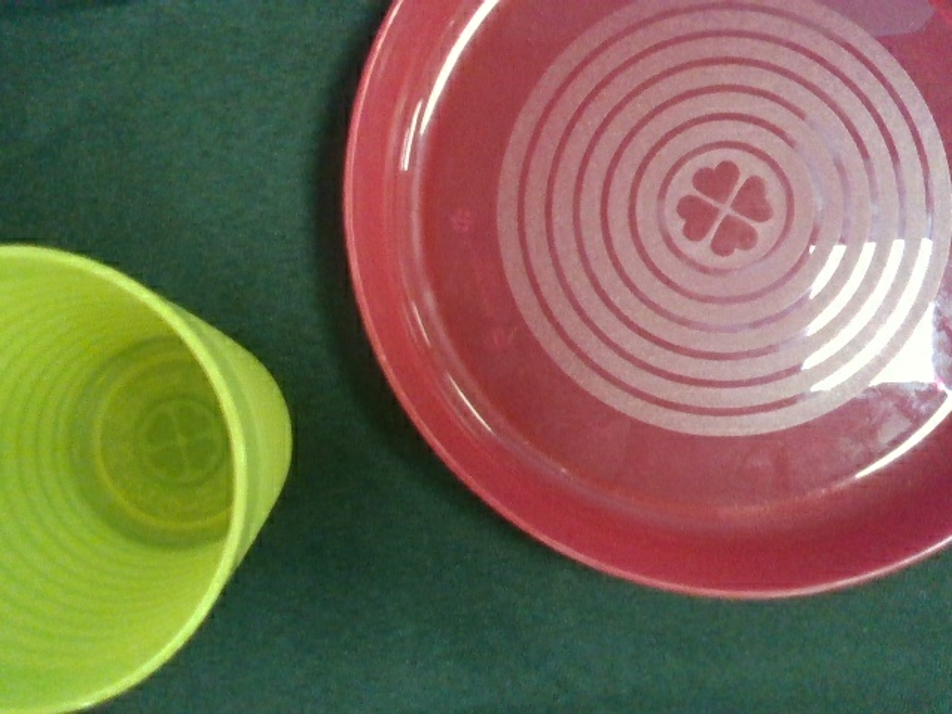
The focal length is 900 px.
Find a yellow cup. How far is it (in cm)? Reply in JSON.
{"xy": [146, 427], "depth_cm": 23.0}
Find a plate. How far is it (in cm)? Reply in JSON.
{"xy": [649, 226], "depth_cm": 22.8}
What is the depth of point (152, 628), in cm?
17.0
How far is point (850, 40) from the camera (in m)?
0.23
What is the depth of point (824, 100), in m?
0.23
